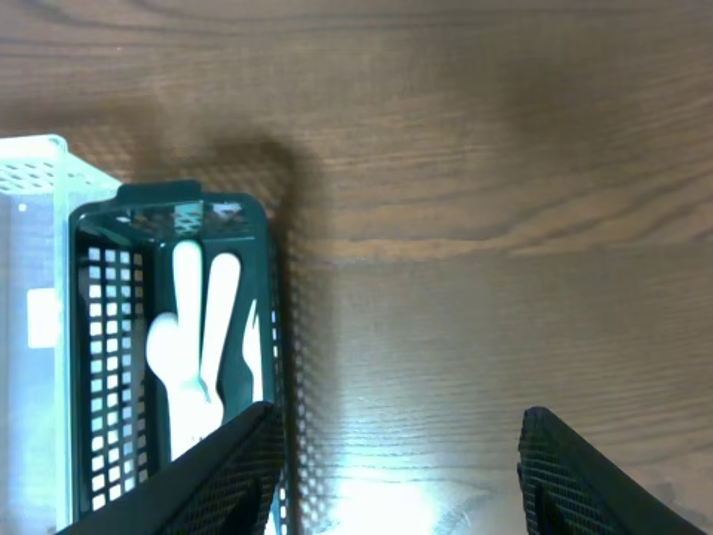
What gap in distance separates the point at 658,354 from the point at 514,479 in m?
0.15

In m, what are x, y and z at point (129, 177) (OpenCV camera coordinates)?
(-0.184, -0.074, 0.410)

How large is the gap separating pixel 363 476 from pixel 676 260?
0.29m

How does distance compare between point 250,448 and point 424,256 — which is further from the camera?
point 424,256

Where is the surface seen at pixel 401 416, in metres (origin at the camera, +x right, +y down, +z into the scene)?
(0.035, 0.115, 0.370)

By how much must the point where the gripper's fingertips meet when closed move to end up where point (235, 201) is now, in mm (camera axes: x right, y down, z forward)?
(-83, -76, 213)

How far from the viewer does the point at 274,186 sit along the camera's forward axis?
1.296ft

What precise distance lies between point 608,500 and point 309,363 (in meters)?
0.33

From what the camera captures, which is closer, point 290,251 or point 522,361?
point 522,361

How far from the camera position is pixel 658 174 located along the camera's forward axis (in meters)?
0.36

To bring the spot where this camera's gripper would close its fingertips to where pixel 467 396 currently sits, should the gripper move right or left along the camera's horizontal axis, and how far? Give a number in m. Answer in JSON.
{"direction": "right", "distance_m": 0.077}

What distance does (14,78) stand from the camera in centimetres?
42.8

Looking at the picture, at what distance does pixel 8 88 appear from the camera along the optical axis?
42.8cm

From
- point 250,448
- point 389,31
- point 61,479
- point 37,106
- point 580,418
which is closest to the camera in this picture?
point 250,448

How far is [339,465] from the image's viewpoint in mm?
373

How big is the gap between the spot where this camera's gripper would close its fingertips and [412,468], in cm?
29.9

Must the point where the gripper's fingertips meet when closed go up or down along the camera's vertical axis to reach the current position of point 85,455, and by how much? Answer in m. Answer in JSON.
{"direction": "down", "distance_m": 0.081}

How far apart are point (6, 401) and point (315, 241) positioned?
0.27m

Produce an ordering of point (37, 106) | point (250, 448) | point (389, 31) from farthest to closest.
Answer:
point (37, 106)
point (389, 31)
point (250, 448)

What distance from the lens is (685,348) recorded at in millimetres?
348

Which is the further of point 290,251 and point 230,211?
point 290,251

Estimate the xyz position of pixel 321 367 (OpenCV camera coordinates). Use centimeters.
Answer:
(-2.6, 7.8, 38.0)

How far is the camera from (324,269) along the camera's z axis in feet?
1.26

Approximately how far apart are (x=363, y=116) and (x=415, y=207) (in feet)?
0.28

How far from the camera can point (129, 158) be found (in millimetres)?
411

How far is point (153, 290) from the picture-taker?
1.287ft

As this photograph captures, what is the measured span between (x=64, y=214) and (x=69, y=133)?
0.459ft
